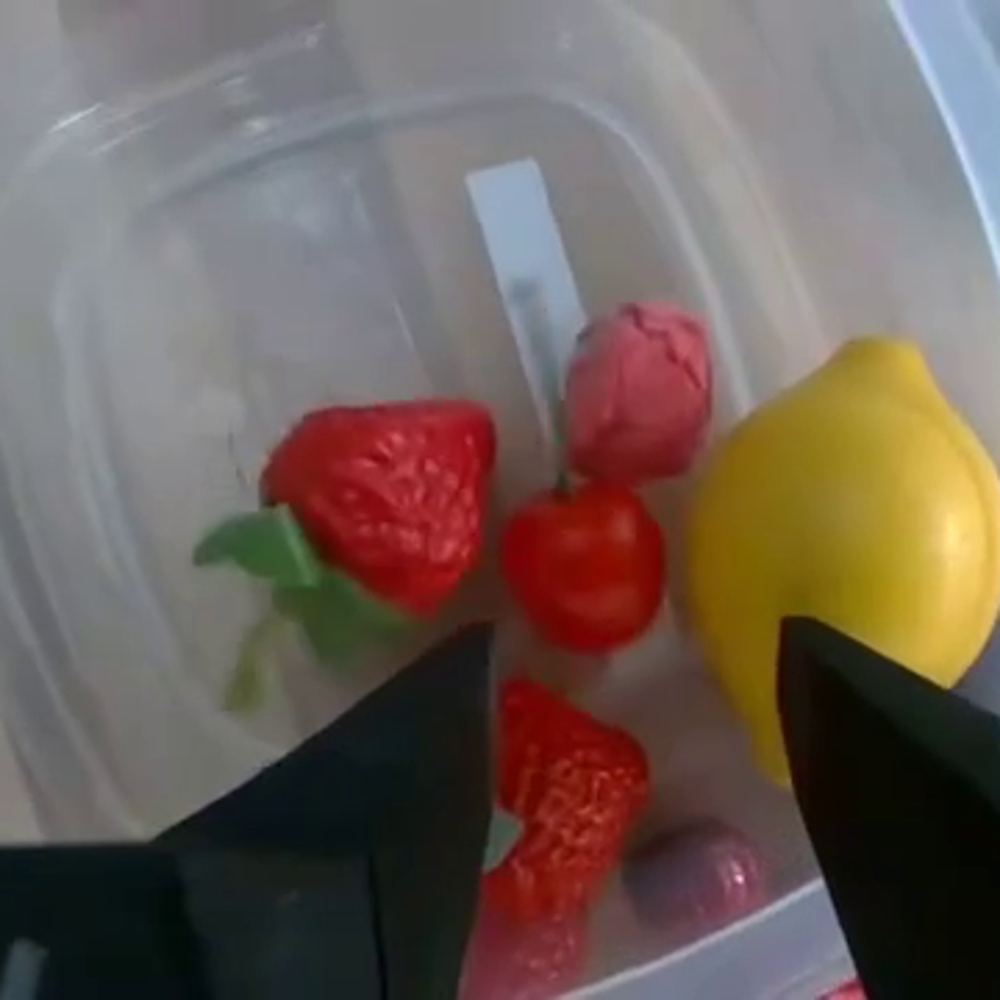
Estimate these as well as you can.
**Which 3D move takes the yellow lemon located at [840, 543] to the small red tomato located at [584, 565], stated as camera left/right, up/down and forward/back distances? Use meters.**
0.031 left, then 0.004 down, then 0.015 forward

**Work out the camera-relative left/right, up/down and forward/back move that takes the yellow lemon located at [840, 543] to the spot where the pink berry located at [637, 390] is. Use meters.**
0.023 left, then 0.021 up, then 0.017 forward

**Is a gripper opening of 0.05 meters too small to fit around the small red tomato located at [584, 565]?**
no

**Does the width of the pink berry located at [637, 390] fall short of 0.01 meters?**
no

